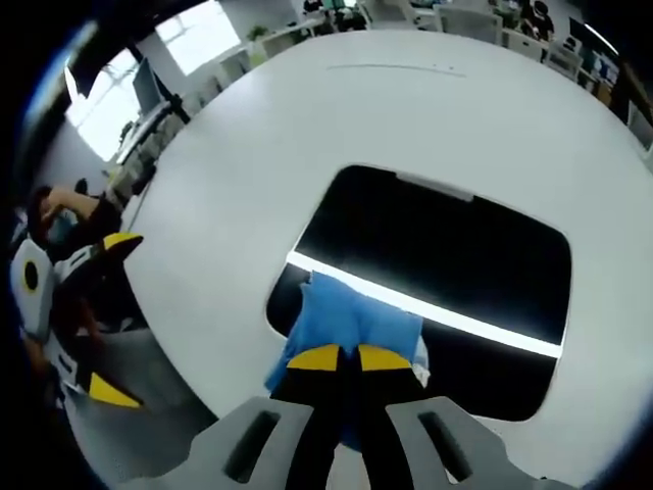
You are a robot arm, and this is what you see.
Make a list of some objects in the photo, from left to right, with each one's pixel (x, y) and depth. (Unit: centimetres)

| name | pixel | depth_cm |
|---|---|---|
| white office chair | [191, 102] | 280.6 |
| white office chair | [210, 88] | 289.8 |

